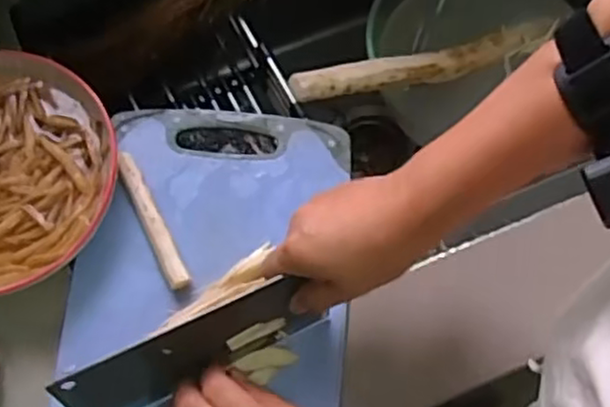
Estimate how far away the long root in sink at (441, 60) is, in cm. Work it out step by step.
Endpoints: (291, 94), (548, 38)
Physical span ≈ 26.4 cm
Span in the image = √((548 − 291)² + (94 − 38)²) = 263 px
Focal length ≈ 680 px
Depth = focal length × physical span / span in the image = 680 × 26.4 / 263 = 68.3 cm
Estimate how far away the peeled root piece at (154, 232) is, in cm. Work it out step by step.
Endpoints: (118, 151), (184, 294)
Physical span ≈ 12.6 cm
Span in the image = √((184 − 118)² + (294 − 151)²) = 157 px
Depth = focal length × physical span / span in the image = 680 × 12.6 / 157 = 54.6 cm
